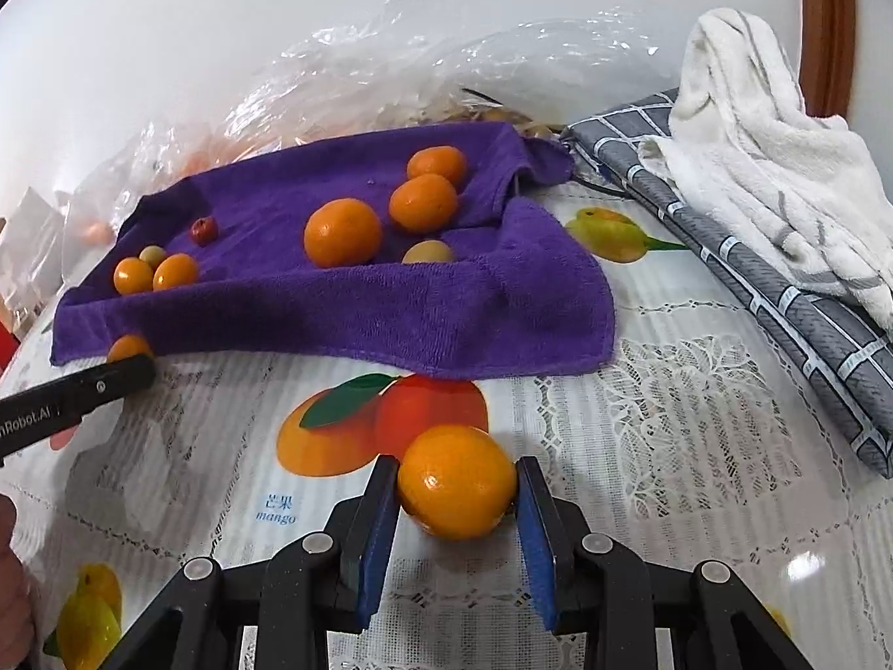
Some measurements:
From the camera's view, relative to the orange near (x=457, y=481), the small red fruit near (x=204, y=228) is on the left.
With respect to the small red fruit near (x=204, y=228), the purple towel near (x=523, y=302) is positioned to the right in the frame.
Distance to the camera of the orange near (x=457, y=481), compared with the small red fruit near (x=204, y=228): closer.
